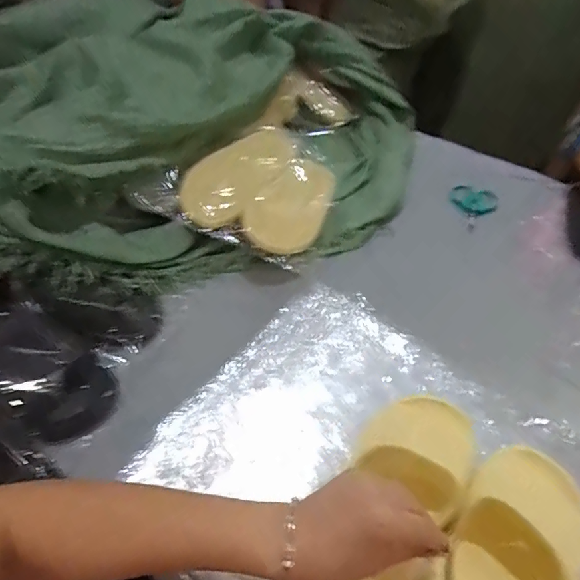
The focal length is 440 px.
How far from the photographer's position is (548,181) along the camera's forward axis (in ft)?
3.066

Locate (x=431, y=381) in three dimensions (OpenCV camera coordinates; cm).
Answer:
(16.7, 10.8, 51.6)

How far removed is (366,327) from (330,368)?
0.074 metres

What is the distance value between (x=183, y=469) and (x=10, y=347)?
0.734 feet

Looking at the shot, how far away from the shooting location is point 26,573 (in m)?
0.265

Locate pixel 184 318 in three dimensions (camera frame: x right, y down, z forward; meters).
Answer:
(-0.140, 0.038, 0.579)

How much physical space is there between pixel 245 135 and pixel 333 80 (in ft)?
1.388

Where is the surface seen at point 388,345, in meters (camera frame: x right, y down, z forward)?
(0.121, 0.069, 0.540)

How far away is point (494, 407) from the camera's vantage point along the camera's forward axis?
48.8cm

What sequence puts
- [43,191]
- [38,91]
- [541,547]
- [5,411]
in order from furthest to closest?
[38,91] → [43,191] → [5,411] → [541,547]

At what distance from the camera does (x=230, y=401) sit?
0.472 m

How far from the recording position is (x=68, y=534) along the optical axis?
0.271 m

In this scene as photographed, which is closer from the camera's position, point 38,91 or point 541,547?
point 541,547

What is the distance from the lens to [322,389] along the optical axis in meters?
0.503

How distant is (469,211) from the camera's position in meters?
0.800

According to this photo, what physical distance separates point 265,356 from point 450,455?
0.737 ft

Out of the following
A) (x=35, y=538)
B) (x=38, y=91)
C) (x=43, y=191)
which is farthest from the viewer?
(x=38, y=91)

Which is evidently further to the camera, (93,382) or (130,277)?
(130,277)

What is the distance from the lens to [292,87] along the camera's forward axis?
3.272 ft

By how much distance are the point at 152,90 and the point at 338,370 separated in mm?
584

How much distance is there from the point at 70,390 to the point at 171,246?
245mm

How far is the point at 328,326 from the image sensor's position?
541 millimetres

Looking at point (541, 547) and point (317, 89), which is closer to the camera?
point (541, 547)
